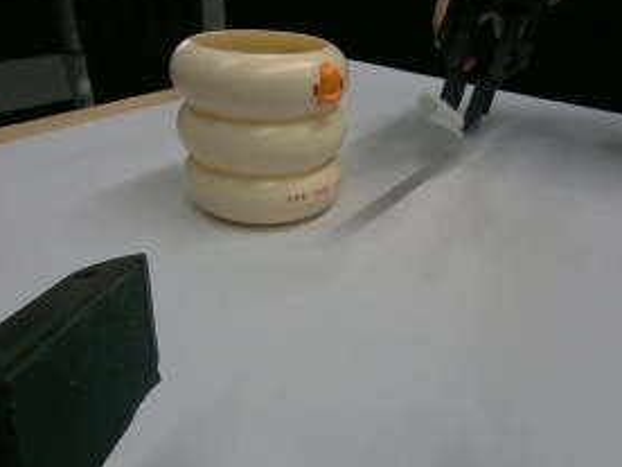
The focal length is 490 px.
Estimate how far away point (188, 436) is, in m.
0.176
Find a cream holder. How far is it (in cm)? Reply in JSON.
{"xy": [260, 125], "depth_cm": 26.7}
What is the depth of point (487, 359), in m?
0.220
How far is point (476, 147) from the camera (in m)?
0.445
